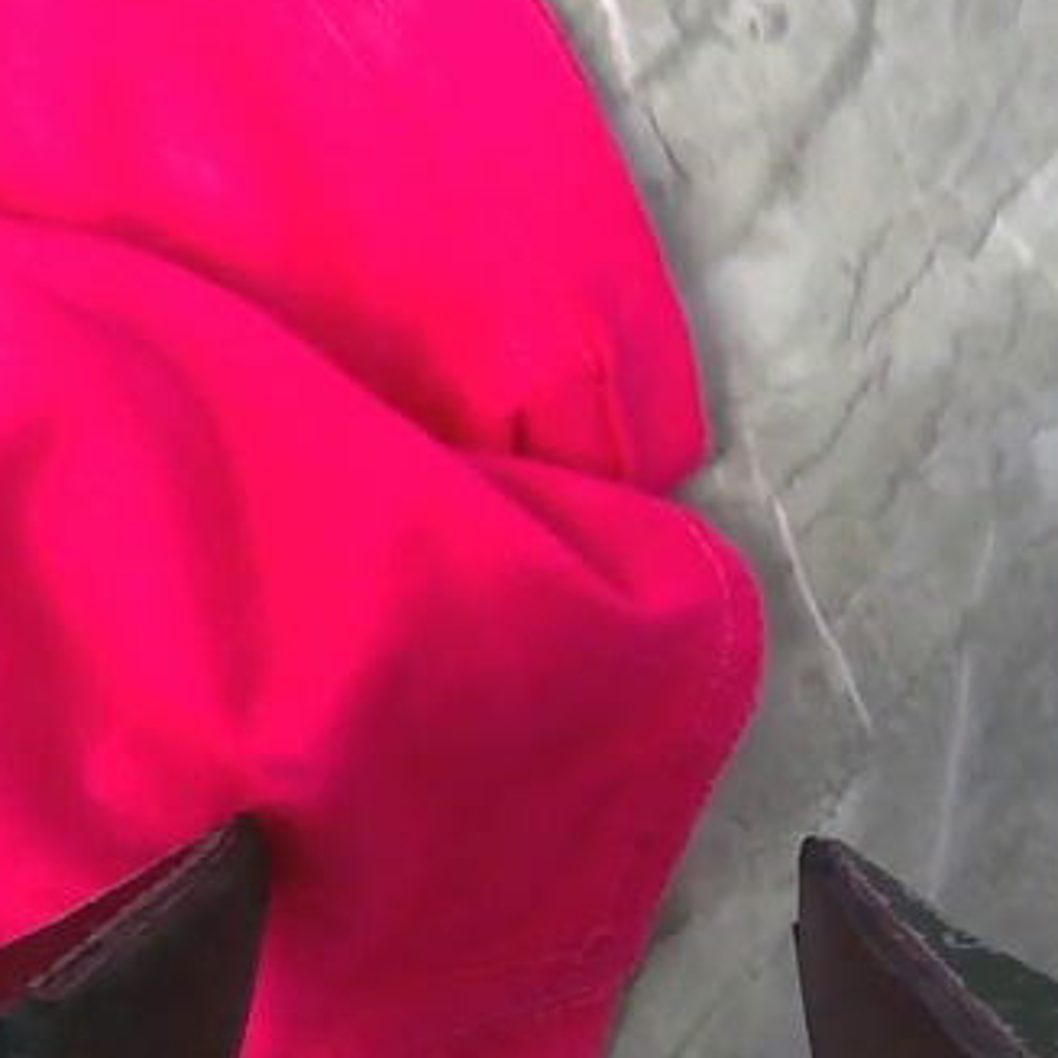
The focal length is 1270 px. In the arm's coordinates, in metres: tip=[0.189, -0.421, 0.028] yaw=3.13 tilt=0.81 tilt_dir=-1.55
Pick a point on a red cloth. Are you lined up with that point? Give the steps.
Red cloth: pixel (124, 393)
Spot straight below the gripper: (527, 860)
Error right in the image ~ -0.045 m
Error up in the image ~ 0.052 m
Image right, in the arm's axes = (cos(yaw), sin(yaw)) = (cos(3.13), sin(3.13)) = (-1.000, 0.012)
Image up, in the arm's axes = (-sin(yaw), cos(yaw)) = (-0.012, -1.000)
Move = error right * image right + error up * image up = -0.045 * (-1.000, 0.012) + 0.052 * (-0.012, -1.000) = (0.044, -0.053) m
New position = tip + move = (0.189, -0.421) + (0.044, -0.053) = (0.233, -0.474) m
Distance to move = sqrt(0.044**2 + (-0.053)**2) = 0.069 m
Lined up (within 0.02 m)? 0.069 >= 0.02, so no
